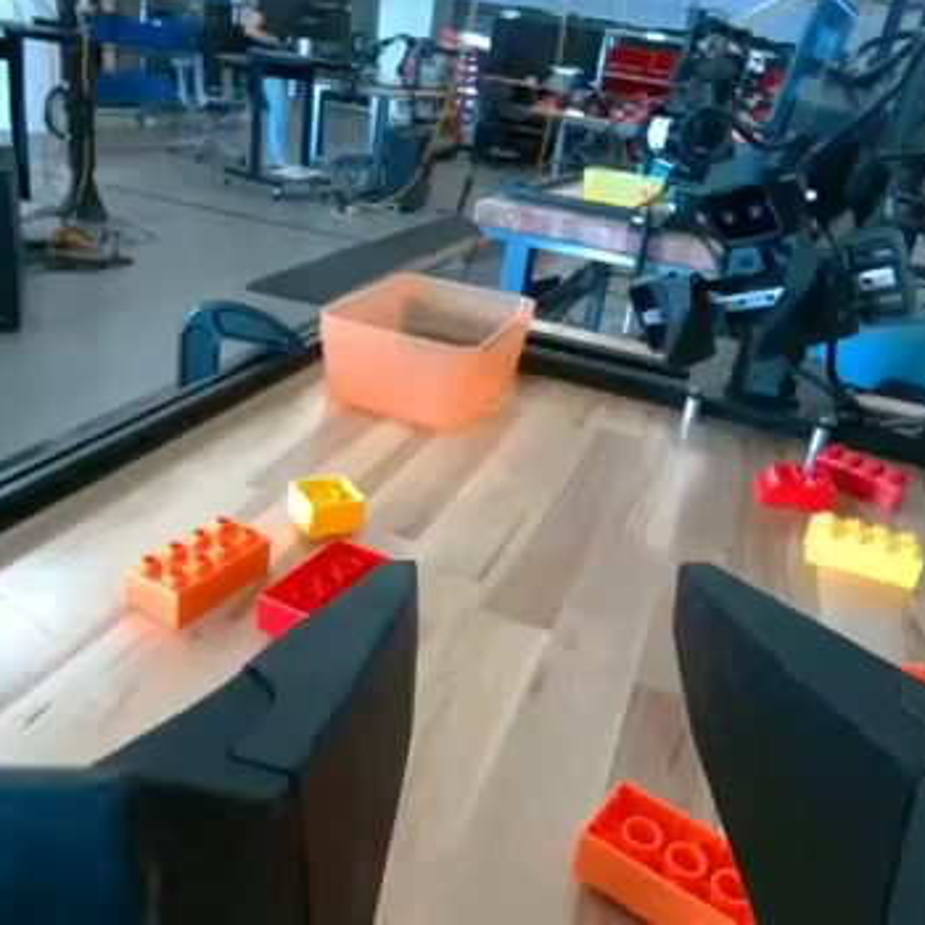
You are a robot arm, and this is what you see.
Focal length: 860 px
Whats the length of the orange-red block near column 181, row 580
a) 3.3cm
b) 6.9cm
b) 6.9cm
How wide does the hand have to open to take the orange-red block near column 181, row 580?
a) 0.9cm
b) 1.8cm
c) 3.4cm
c) 3.4cm
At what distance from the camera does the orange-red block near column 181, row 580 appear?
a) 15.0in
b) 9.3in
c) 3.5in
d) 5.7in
a) 15.0in
